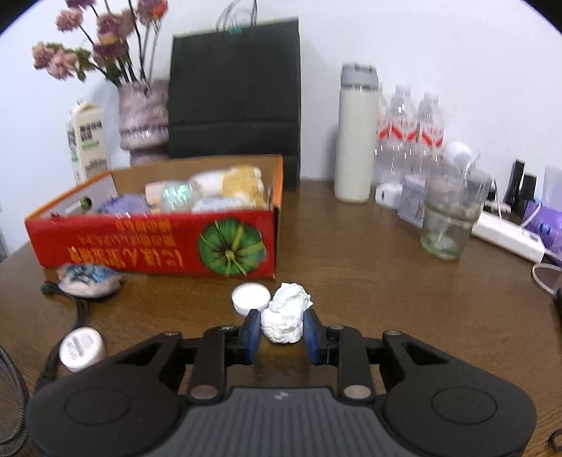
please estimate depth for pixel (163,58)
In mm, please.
426 mm.
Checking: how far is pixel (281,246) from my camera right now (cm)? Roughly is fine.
29 cm.
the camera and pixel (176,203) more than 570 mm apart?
Nope.
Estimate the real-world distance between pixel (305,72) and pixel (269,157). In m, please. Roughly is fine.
0.24 m.
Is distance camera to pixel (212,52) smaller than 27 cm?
Nope.
